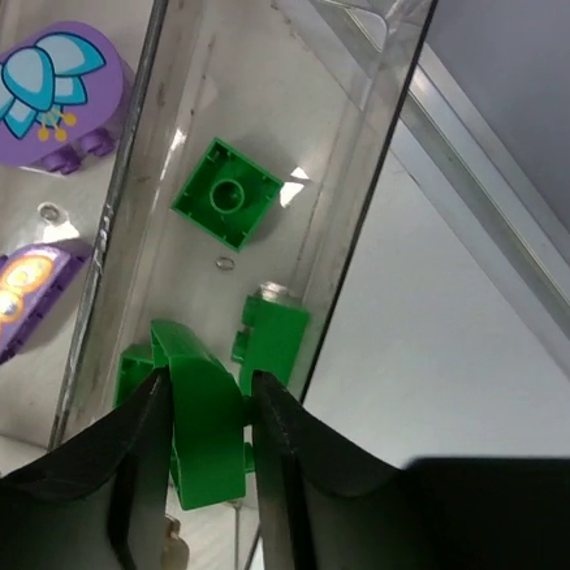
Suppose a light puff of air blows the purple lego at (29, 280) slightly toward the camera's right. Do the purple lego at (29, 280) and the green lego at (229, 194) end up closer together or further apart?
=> closer together
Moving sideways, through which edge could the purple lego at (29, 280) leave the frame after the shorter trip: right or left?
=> left
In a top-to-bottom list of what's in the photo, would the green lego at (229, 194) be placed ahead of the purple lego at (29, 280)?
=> yes
